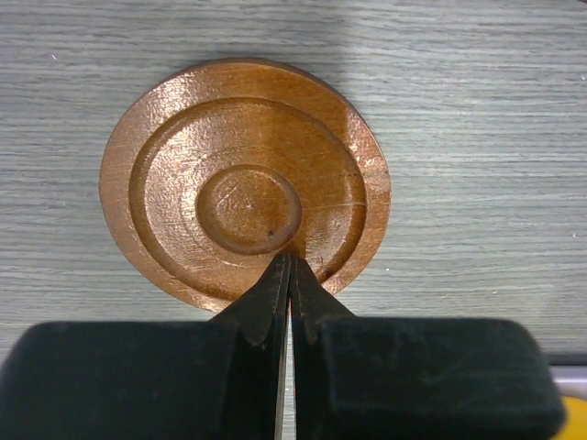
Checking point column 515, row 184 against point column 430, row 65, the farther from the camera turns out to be point column 515, row 184.
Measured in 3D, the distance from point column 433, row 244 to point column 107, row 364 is 151 mm.
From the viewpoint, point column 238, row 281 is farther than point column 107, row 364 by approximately 124 mm.
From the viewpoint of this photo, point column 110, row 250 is 158 mm away.
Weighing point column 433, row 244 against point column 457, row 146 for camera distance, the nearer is point column 457, row 146.
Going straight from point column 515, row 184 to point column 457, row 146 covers 33 mm.
